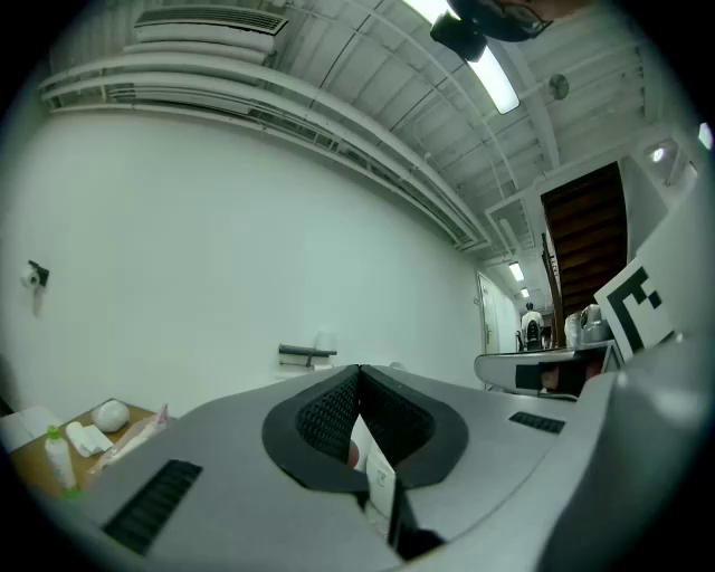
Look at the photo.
Q1. Of the holder at column 305, row 352 and pixel column 375, row 242, which has the smaller depth? Tell me briefly.
A1. Should be the holder at column 305, row 352.

Q2. depth from camera for pixel column 318, row 282
Round it. Tell me briefly.
A2. 1.0 m, roughly.

Q3. How far is pixel column 431, row 350 from me, looking through this camera? Round it. Tell me briefly.
A3. Roughly 1.5 m.

Q4. Depth reading at pixel column 512, row 244? Round it. Answer in a sentence.
A4. The camera is 2.2 m from pixel column 512, row 244.

Q5. Give me the depth of pixel column 310, row 220. Round it. Answer in a sentence.
A5. It's roughly 1.1 m from the lens.

